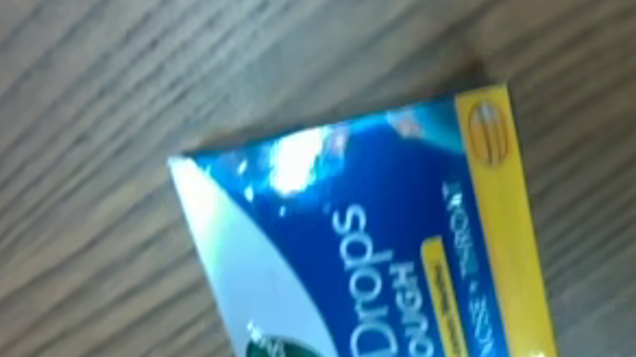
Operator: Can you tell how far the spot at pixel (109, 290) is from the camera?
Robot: 20.7 cm
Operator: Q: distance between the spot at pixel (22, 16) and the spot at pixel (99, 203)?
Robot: 5.2 cm
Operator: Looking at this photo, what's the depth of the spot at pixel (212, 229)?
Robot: 17.1 cm
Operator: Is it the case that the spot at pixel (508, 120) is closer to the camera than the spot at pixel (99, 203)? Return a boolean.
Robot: true
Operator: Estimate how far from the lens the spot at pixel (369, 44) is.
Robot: 18.7 cm
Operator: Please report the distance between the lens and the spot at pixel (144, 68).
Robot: 19.4 cm
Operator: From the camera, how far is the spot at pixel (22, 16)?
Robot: 19.5 cm
